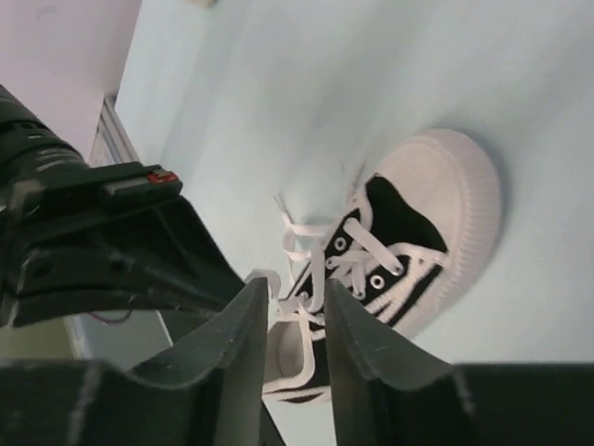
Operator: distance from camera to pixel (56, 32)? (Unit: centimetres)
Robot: About 68.6 cm.
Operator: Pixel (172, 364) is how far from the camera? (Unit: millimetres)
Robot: 74 mm from the camera.
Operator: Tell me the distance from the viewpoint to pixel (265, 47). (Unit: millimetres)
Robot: Estimated at 444 mm.
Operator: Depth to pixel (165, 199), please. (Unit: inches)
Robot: It's about 9.6 in away.
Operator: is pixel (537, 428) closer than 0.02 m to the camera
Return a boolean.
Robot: false
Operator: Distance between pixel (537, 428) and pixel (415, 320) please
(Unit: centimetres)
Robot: The distance is about 26.5 cm.
